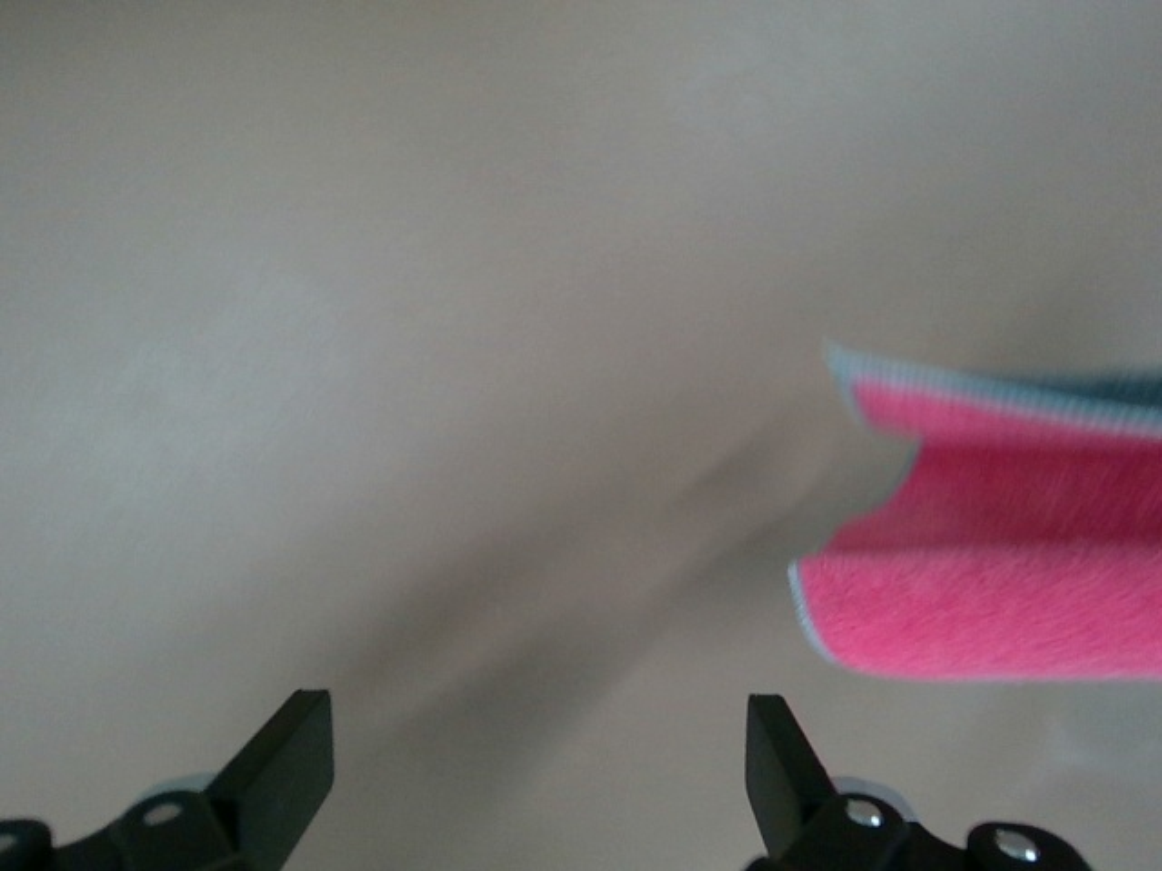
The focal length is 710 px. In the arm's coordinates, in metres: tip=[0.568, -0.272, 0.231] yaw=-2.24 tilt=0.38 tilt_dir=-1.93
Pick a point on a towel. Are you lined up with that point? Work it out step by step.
Towel: at (1010, 561)
Going straight down, the gripper lands at: (416, 567)
Offset right in the image ≈ 0.192 m
Offset up in the image ≈ 0.017 m
Image right, in the arm's axes = (cos(yaw), sin(yaw)) = (cos(-2.24), sin(-2.24)) = (-0.620, -0.784)
Image up, in the arm's axes = (-sin(yaw), cos(yaw)) = (0.784, -0.620)
Move = offset right · image right + offset up · image up = 0.192 · (-0.620, -0.784) + 0.017 · (0.784, -0.620) = (-0.106, -0.161) m
Target = tip + move = (0.568, -0.272) + (-0.106, -0.161) = (0.462, -0.433) m
Length of the move = √((-0.106)² + (-0.161)²) = 0.193 m
Lined up (within 0.02 m)? 0.193 ≥ 0.02, so no
